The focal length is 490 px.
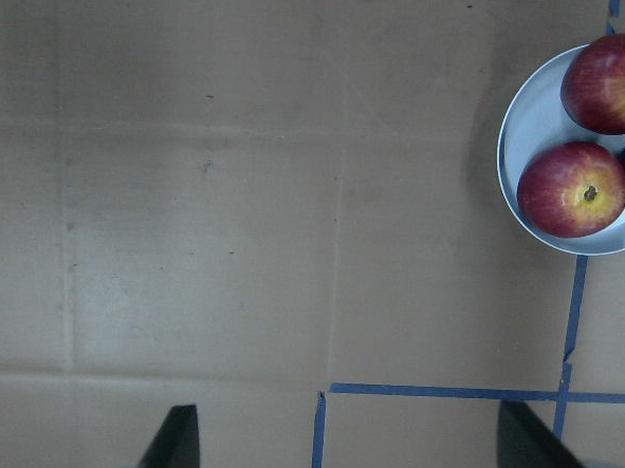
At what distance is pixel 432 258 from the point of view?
18.06 inches

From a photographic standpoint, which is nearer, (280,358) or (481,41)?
(481,41)

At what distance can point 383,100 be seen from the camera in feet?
1.431

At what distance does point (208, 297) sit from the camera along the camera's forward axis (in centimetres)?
46.1

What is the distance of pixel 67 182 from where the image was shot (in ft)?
1.450

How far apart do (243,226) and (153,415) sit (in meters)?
0.209

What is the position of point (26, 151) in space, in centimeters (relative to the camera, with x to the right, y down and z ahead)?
(-25.6, -7.4, 43.7)

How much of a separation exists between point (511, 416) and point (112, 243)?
399 mm

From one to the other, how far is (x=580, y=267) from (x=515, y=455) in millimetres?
385

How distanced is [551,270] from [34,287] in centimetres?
48.7

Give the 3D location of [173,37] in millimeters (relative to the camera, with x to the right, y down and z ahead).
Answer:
(-121, -171, 425)

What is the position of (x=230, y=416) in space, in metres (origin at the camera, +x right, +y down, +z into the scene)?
(-0.081, 0.180, 0.480)

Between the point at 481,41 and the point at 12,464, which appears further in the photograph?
the point at 12,464

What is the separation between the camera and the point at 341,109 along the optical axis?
43.7cm

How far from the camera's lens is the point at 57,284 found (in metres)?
0.456

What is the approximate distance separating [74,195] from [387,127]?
290 millimetres

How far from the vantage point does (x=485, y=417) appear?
48.4 cm

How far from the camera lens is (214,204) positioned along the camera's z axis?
1.469ft

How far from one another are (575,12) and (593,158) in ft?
0.473

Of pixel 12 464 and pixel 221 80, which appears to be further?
pixel 12 464

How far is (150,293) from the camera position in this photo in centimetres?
45.9
